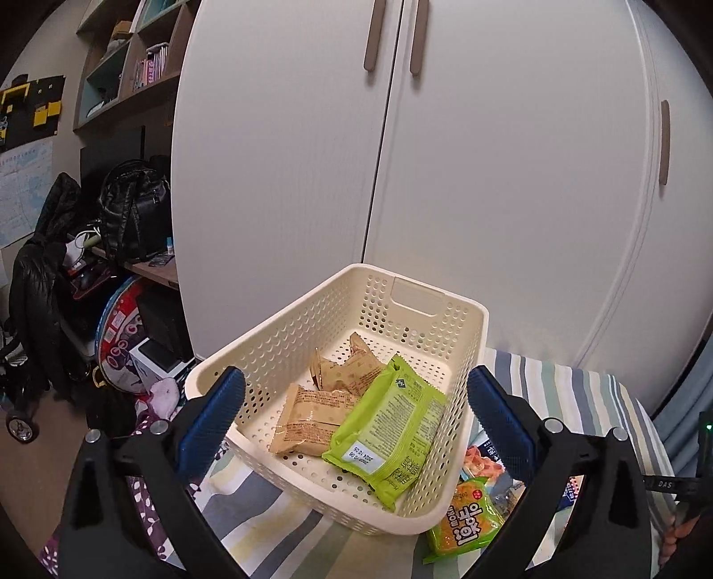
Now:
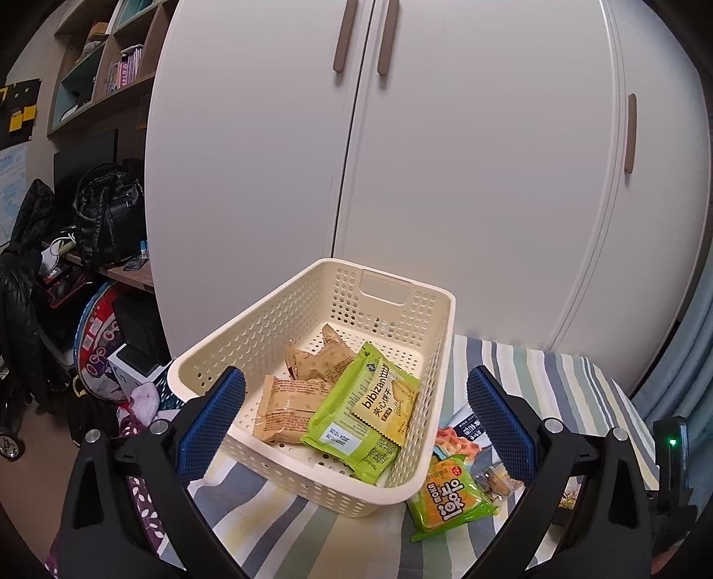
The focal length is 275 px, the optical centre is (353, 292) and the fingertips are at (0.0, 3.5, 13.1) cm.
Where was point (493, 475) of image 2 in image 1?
[513, 497]
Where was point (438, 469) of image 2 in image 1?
[458, 491]
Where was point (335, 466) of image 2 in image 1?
[354, 482]
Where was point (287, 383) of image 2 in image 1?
[311, 393]
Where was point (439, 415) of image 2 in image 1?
[468, 439]
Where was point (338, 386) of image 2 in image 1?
[365, 401]
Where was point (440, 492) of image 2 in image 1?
[457, 516]
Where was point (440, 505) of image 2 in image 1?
[456, 529]
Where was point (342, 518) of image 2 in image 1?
[356, 535]
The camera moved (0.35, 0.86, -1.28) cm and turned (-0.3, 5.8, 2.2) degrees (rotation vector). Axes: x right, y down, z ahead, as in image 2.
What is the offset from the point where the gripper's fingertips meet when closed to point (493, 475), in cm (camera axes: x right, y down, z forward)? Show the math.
Match in image 1: (513, 497)
Lens distortion: too large to triangulate
Estimated depth ≈ 20.3 cm
Right of the camera ≈ 14.0 cm
Down from the camera ≈ 18.2 cm
From the fingertips = (right, down, depth) - fingertips = (14.0, 18.2, 20.3) - (0.0, 3.5, 13.1) = (14.0, 14.7, 7.2) cm
Would the fingertips close on that exact spot? no
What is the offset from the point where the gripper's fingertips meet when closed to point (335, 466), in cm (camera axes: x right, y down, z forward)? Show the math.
Match in image 1: (354, 482)
Lens distortion: too large to triangulate
Estimated depth ≈ 22.4 cm
Right of the camera ≈ -1.7 cm
Down from the camera ≈ 16.7 cm
From the fingertips = (right, down, depth) - fingertips = (-1.7, 16.7, 22.4) - (0.0, 3.5, 13.1) = (-1.7, 13.2, 9.3) cm
Would the fingertips close on that exact spot? no
